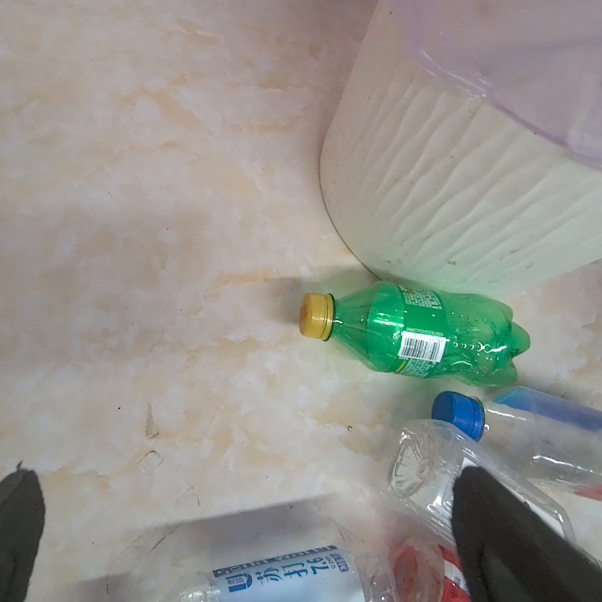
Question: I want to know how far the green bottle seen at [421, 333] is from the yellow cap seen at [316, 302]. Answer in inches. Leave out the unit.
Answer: 2.8

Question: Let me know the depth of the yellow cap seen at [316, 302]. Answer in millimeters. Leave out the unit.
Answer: 309

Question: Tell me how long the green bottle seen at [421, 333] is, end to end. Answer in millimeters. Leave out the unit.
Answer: 165

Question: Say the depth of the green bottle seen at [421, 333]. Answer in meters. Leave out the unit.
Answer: 0.297

